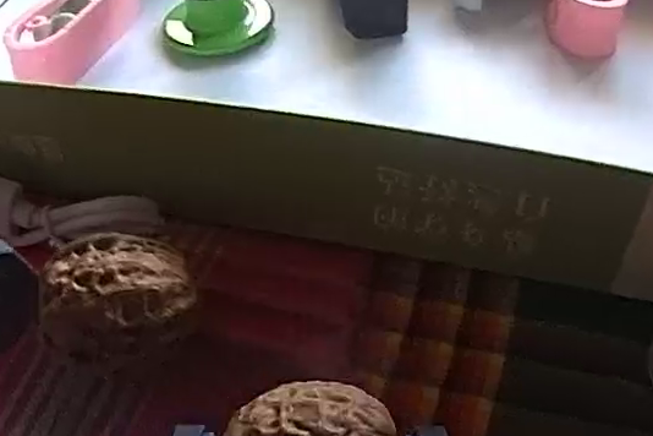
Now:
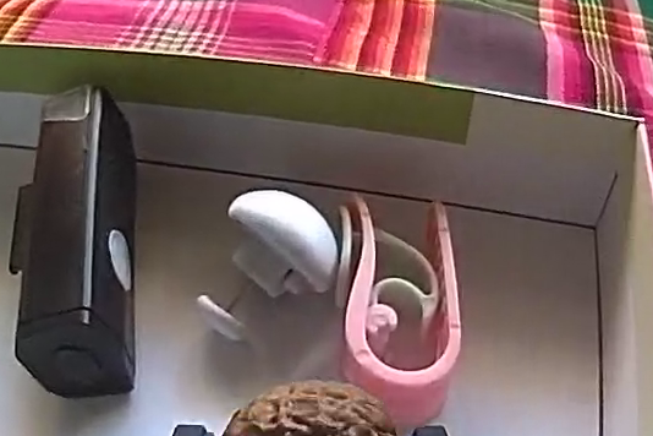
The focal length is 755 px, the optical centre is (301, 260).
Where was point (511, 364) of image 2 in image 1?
out of view
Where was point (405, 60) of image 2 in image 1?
out of view
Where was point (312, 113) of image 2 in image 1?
out of view
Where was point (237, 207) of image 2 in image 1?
out of view
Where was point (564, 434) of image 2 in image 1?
out of view
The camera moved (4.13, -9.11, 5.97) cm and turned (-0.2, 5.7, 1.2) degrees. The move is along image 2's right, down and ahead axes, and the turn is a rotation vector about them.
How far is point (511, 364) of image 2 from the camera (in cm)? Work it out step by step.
In image 1: out of view, so can't triangulate
Depth ≈ 15.0 cm
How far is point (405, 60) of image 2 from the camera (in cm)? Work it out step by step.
In image 1: out of view, so can't triangulate
Depth ≈ 21.8 cm
